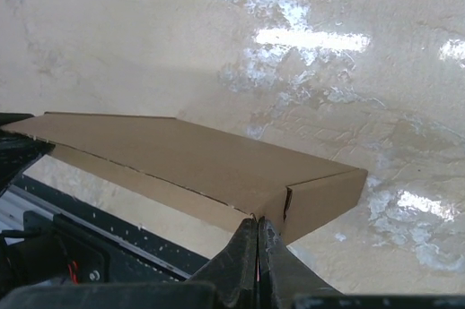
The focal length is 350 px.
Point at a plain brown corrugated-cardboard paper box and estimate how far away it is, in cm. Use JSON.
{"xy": [219, 177], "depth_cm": 17.7}
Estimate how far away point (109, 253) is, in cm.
45.5
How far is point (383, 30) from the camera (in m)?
0.243
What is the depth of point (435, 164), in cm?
24.1
